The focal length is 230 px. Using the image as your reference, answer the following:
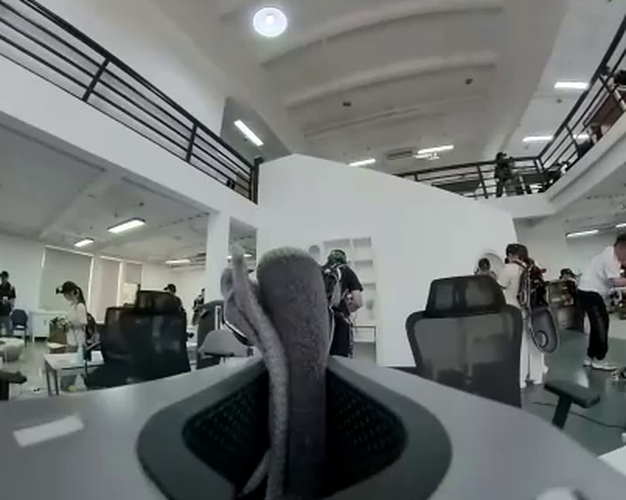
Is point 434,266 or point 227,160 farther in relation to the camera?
point 227,160

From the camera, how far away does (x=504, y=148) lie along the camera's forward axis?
5786 millimetres

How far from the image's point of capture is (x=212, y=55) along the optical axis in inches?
127.28

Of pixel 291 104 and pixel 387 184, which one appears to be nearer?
pixel 387 184

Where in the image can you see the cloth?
(291, 387)

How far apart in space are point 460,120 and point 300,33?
521.4 centimetres

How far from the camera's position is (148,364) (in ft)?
4.075

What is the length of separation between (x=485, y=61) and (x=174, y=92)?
22.537 ft

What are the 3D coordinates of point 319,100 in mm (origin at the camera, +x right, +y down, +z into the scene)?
(198, -4083, 5726)

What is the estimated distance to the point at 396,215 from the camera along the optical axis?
322.2 centimetres

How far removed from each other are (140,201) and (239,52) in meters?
3.741

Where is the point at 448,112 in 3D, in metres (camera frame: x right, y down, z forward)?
(4.000, -3.994, 5.764)

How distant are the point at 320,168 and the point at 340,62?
3273 mm

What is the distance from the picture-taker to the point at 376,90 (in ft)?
17.669

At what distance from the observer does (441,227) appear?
3.026 meters

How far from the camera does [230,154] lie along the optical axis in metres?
4.216

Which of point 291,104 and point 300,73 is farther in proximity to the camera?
point 291,104

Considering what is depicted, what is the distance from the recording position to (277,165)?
414.6 centimetres
